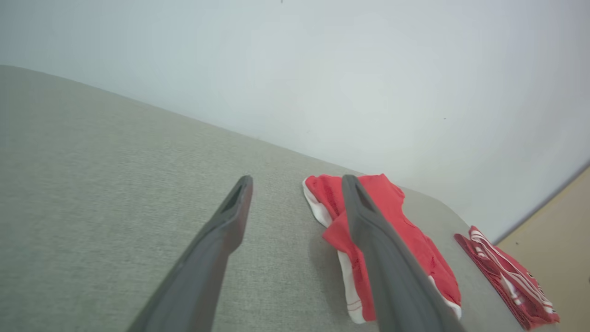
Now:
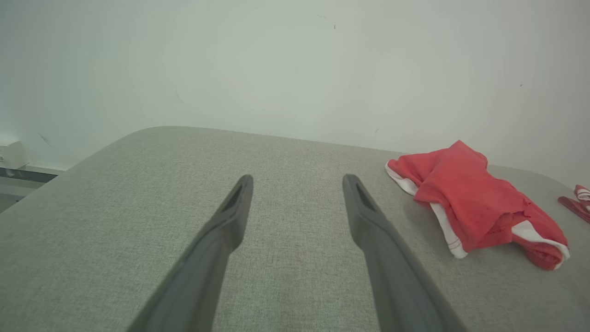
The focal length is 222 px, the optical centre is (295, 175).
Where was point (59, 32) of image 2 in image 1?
out of view
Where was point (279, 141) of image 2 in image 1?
[181, 125]
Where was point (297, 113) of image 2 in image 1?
[220, 92]
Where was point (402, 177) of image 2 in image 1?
[317, 200]
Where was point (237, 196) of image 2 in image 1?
on the gripper
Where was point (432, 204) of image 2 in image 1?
[339, 253]
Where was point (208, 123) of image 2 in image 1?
[95, 77]
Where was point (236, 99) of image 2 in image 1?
[141, 55]
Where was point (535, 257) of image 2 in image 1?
hidden
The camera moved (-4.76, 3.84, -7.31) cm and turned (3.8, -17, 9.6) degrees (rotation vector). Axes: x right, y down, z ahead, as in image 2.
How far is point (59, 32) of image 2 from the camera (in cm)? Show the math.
Match in image 1: out of view, so can't triangulate
Estimated depth: about 52.6 cm
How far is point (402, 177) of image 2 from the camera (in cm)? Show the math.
Match in image 1: (317, 200)
Lens distortion: small
With the camera's turn undone = (317, 200) rotated by (-3.8, 17, -9.6) degrees = (394, 207)
Shift in y = 207 - 177 = 30 px
Pixels from centre = 207 - 175 = 32 px
Depth = (focal length * move down - pixels from centre * move ahead) / shift = (222 * 3.84 - 32 * (-7.31)) / 30 = (852.48 - (-233.92)) / 30 = 1086.4 / 30 = 36.2 cm
